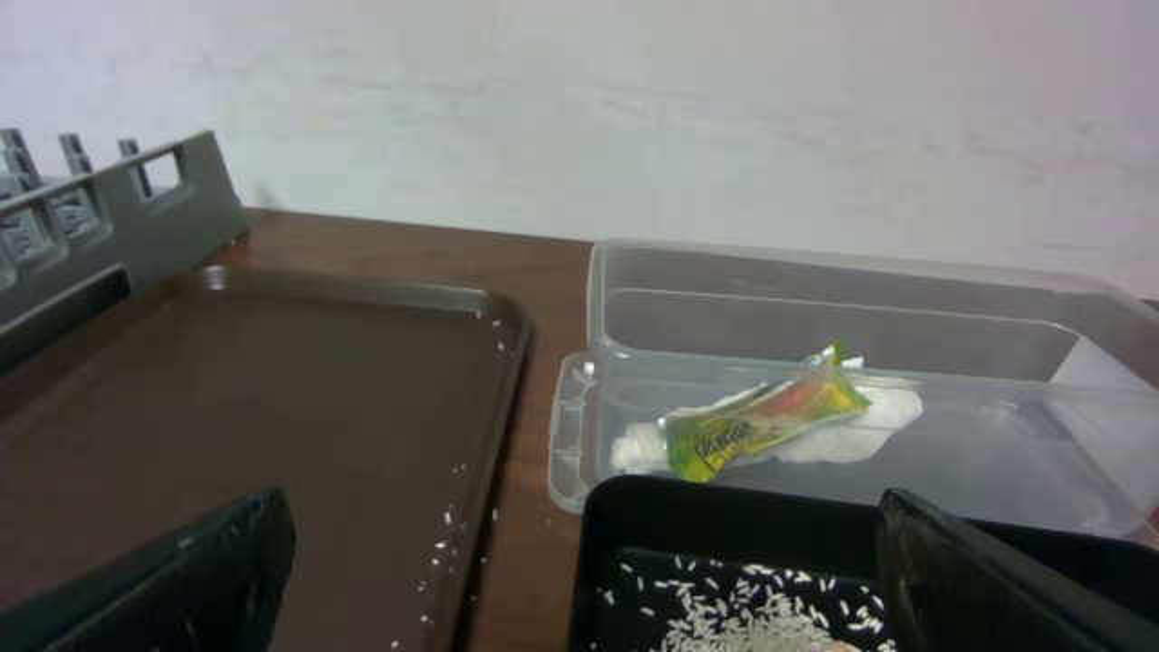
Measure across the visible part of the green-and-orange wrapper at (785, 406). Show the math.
Physical size ~ 10.2 cm
Edges: (669, 455), (849, 380)
Size in the image = sqrt((849 - 669)**2 + (455 - 380)**2) = 195 px
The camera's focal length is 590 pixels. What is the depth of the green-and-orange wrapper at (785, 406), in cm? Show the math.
Distance = focal length * physical size / size in the image = 590 * 10.2 / 195 = 30.9 cm
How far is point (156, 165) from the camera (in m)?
0.467
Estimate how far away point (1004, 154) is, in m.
0.524
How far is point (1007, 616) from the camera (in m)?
0.066
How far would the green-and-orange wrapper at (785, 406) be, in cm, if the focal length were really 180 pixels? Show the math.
Distance = focal length * physical size / size in the image = 180 * 10.2 / 195 = 9.4 cm
